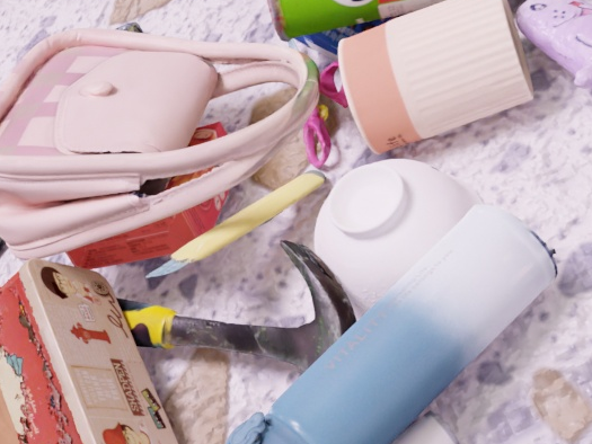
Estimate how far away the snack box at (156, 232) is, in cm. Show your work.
Edge pixels: (73, 265), (221, 123)
True span across the line of sight ≈ 15.4 cm
Apparent span = √((221 - 73)² + (265 - 123)²) = 205 px
Focal length ≈ 1030 px
Depth = focal length · true span / apparent span = 1030 · 15.4 / 205 = 77.4 cm
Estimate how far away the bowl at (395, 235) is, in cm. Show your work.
Edge pixels: (354, 308), (472, 192)
True span across the line of sight ≈ 10.5 cm
Apparent span = √((472 - 354)² + (308 - 192)²) = 165 px
Depth = focal length · true span / apparent span = 1030 · 10.5 / 165 = 65.5 cm
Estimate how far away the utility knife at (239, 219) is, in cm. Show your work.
Edge pixels: (152, 278), (325, 172)
True span across the line of sight ≈ 13.8 cm
Apparent span = √((325 - 152)² + (278 - 172)²) = 203 px
Depth = focal length · true span / apparent span = 1030 · 13.8 / 203 = 70.0 cm
